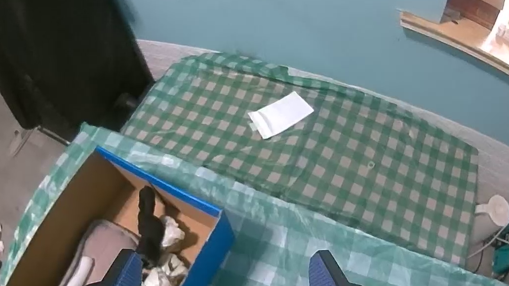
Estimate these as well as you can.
Relative to the camera, the checked cloth @ (337, 165) sits at a depth of 820 mm.
The distance from the white envelope @ (281, 115) to the checked cloth @ (337, 165) is 242 mm.
End to end, the white envelope @ (281, 115) spans about 193 mm.
The white envelope @ (281, 115) has a depth from the camera of 929 mm.
